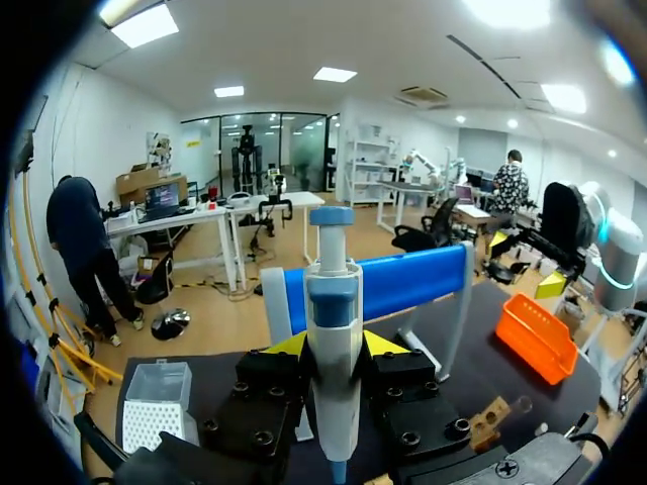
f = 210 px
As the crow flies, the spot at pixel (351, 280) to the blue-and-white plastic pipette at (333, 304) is 0.01 m.
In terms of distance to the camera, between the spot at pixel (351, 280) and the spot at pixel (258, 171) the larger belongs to the spot at pixel (258, 171).
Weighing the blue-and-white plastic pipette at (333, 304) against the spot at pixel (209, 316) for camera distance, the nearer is the blue-and-white plastic pipette at (333, 304).
